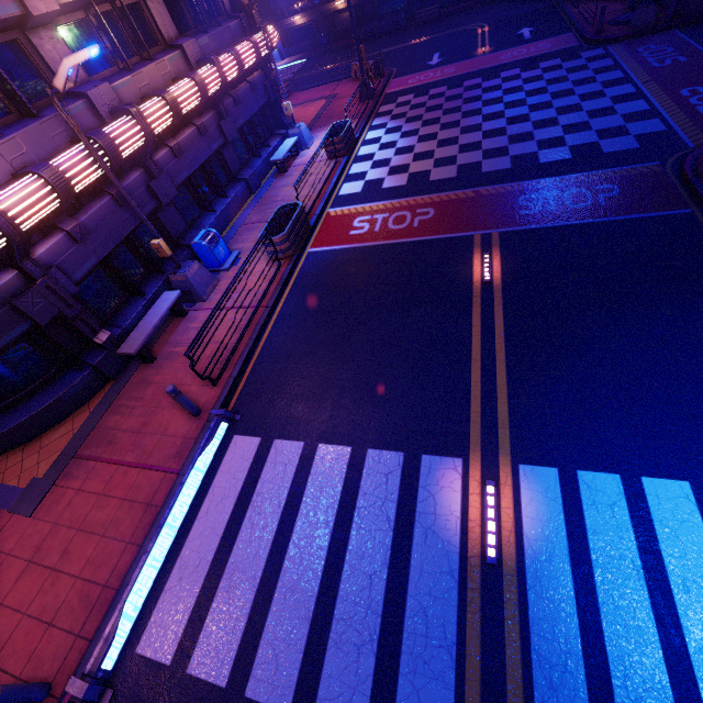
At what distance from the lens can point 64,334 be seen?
9.19 m

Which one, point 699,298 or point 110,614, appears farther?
point 699,298

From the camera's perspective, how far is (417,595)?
5.11 metres

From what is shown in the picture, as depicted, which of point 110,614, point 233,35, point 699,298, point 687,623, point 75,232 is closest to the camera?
point 687,623

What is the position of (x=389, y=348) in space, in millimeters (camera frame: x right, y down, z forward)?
(894, -65, 8289)

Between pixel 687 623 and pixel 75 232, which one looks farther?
pixel 75 232

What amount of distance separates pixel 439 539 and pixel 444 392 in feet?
8.94

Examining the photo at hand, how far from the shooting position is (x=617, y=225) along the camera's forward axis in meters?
8.92

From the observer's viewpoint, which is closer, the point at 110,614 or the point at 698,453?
the point at 698,453

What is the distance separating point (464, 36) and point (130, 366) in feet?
104

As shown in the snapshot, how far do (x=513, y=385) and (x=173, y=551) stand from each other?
7.15 metres

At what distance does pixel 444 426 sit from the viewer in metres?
6.68

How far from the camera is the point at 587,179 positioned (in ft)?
34.6

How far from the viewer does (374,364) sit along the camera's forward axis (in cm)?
812

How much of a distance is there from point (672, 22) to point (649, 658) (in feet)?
82.4

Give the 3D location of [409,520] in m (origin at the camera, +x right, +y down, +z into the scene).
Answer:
(0.95, 2.78, 5.79)

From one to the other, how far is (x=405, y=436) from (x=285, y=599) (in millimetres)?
3313

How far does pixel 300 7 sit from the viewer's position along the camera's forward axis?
37.0 meters

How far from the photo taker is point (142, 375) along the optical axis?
9797mm

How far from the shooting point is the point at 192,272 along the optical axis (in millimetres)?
11062

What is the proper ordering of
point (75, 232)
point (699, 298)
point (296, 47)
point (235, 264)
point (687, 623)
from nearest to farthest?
point (687, 623) < point (699, 298) < point (75, 232) < point (235, 264) < point (296, 47)

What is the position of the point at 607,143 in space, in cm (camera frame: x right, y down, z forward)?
(839, -681, 1150)

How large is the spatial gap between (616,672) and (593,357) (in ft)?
15.7
